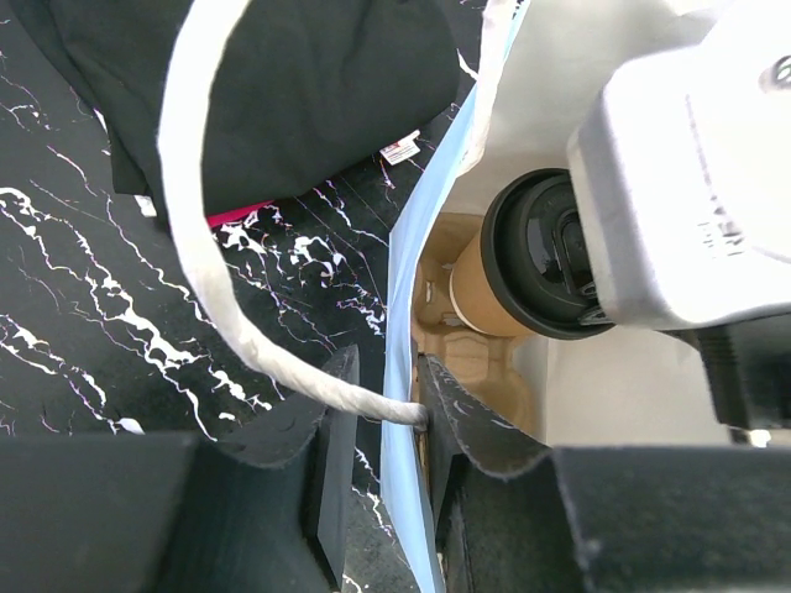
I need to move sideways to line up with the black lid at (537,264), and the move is 2.7 inches to the right.
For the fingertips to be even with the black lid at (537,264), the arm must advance 3.3 inches.
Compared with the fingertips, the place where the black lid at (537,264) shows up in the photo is higher.
